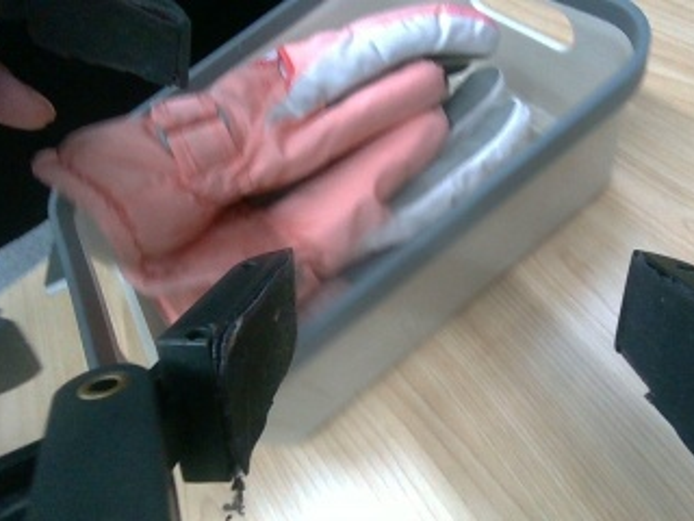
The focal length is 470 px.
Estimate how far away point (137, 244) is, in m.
0.179
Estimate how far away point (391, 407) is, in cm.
23.4
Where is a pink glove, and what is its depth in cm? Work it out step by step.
Position in the image: (235, 140)
Edges: (245, 64), (307, 174)
Size in the image = √((307 - 245)² + (174 - 64)²) = 126 px
True size ≈ 5.2 cm
Depth = focal length · true size / size in the image = 470 · 5.2 / 126 = 19.4 cm
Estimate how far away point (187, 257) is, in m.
0.192
